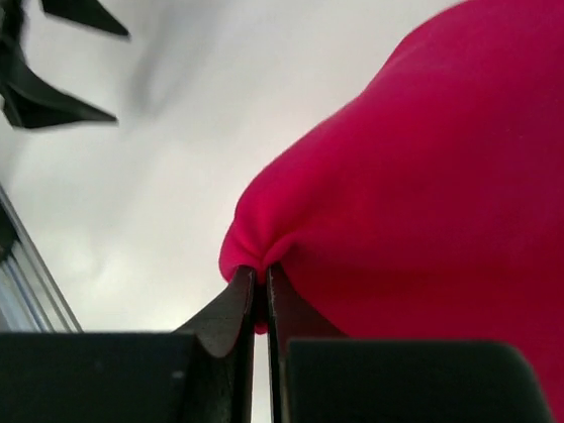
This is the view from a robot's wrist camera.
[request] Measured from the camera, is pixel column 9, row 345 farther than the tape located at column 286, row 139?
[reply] no tape in view
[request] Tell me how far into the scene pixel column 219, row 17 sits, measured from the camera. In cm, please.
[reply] 37.0 cm
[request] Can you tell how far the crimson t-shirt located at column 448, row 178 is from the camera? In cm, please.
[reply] 21.4 cm
